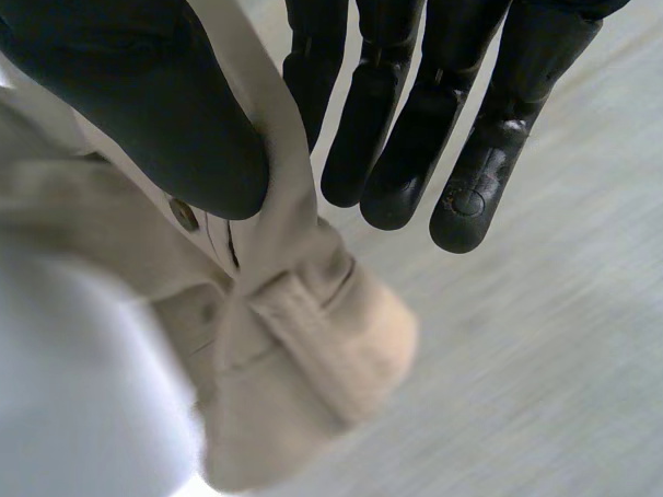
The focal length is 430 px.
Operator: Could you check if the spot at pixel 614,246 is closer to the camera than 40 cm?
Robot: no
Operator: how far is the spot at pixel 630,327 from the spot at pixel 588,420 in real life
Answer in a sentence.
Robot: distance from the spot at pixel 588,420 to the spot at pixel 630,327 is roughly 12.9 cm
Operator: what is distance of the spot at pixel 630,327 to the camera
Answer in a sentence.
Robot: The z-distance from the camera to the spot at pixel 630,327 is 54.7 cm.
